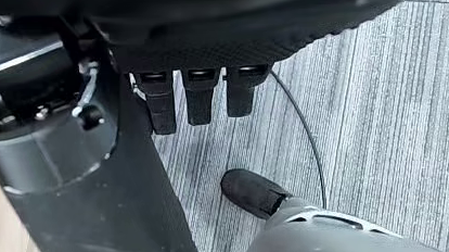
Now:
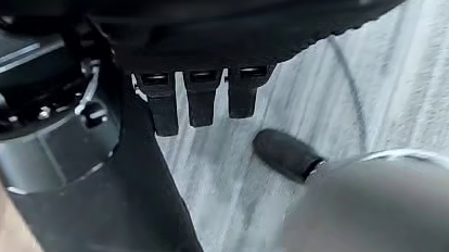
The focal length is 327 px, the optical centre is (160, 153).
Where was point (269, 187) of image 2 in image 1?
[240, 227]
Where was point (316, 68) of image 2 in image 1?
[269, 108]
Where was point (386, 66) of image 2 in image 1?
[332, 102]
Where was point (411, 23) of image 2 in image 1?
[348, 61]
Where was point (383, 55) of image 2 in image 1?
[328, 93]
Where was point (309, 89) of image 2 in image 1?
[266, 129]
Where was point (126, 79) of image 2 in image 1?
on the gripper
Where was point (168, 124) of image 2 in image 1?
on the gripper
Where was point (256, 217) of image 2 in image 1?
out of view
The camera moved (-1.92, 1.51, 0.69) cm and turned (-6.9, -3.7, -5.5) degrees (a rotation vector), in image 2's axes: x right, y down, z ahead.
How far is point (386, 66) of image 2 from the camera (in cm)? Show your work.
Match in image 1: (332, 102)
Lens distortion: small
Corrected for the turn = (332, 102) rotated by (6.9, 3.7, 5.5) degrees = (371, 77)
Disparity in x = 371 - 386 = -15 px
Pixels from centre = 371 - 160 = 211 px
Depth = (focal length × move right - pixels from centre × move ahead) / disparity = (327 × (-1.92) - 211 × 0.69) / (-15) = (-627.84 - 145.59) / (-15) = -773.43 / (-15) = 51.6 cm
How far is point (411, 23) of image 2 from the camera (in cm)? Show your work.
Match in image 1: (348, 61)
Lens distortion: small
Corrected for the turn = (348, 61) rotated by (6.9, 3.7, 5.5) degrees = (396, 33)
Disparity in x = 396 - 411 = -15 px
Pixels from centre = 396 - 160 = 236 px
Depth = (focal length × move right - pixels from centre × move ahead) / disparity = (327 × (-1.92) - 236 × 0.69) / (-15) = (-627.84 - 162.84) / (-15) = -790.68 / (-15) = 52.7 cm
